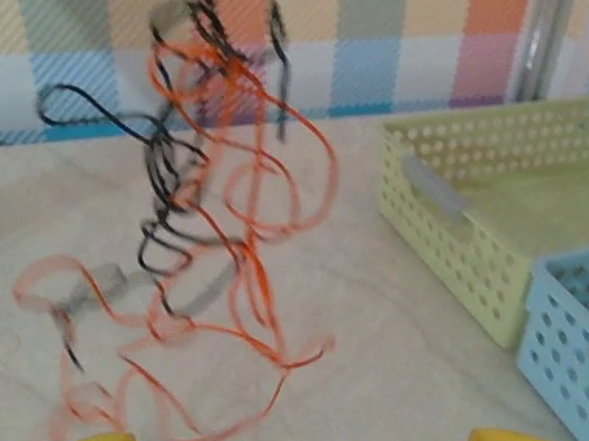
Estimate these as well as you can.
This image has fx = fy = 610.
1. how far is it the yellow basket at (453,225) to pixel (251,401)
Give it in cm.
18 centimeters
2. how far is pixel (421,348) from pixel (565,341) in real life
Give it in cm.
10 centimeters
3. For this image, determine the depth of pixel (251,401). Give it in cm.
36 centimeters
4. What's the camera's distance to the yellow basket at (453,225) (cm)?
43 centimeters
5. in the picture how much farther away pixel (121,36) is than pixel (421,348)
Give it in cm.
26 centimeters
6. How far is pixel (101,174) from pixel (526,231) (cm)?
40 centimeters
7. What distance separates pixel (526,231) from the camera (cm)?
53 centimeters
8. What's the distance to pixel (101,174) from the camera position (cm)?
59 centimeters
